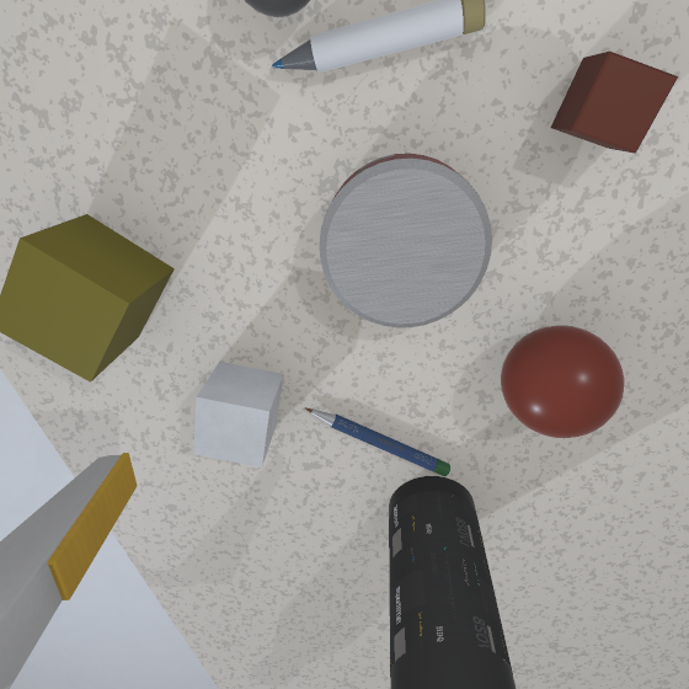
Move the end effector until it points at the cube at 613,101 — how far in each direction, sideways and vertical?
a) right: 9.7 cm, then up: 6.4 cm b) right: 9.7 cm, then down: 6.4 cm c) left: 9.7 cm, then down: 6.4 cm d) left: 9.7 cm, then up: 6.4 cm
a)
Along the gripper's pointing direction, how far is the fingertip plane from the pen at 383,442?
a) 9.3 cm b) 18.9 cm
b)
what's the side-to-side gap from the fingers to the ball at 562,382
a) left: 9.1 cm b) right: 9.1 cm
b)
